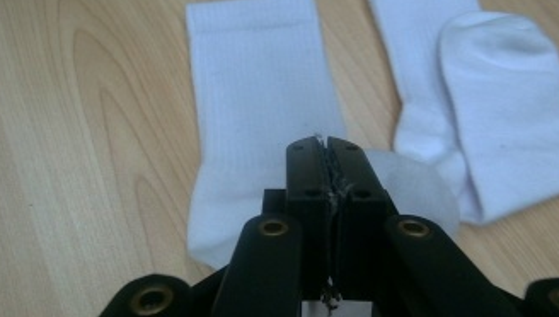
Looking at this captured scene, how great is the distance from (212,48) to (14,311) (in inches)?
5.70

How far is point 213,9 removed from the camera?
20.3cm

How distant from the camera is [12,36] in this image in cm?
18.7

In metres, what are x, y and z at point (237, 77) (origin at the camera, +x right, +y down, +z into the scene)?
(-0.021, -0.042, 0.190)

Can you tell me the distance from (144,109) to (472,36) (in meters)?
0.175

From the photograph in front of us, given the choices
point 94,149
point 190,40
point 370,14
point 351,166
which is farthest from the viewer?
point 370,14

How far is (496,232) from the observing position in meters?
0.179

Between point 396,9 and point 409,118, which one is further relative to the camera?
point 396,9

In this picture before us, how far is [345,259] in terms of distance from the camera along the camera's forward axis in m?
0.079

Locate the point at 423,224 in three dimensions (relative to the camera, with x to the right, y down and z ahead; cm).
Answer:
(2.8, 1.3, 7.2)

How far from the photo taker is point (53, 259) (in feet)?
0.506

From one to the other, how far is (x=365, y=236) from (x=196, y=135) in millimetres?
120

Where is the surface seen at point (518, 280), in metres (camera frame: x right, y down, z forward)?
(0.112, 0.057, 0.172)

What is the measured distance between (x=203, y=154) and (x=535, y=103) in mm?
172

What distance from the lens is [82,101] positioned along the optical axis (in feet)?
0.587

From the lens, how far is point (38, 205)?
16.1 centimetres

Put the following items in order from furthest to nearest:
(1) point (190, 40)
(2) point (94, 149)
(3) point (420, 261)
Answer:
(1) point (190, 40), (2) point (94, 149), (3) point (420, 261)

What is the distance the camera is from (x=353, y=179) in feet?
0.275

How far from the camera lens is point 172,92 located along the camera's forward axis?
18.6 cm

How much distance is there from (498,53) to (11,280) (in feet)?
0.822

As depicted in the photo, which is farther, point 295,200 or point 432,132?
point 432,132

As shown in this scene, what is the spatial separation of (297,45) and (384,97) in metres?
0.055

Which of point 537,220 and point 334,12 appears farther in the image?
point 334,12
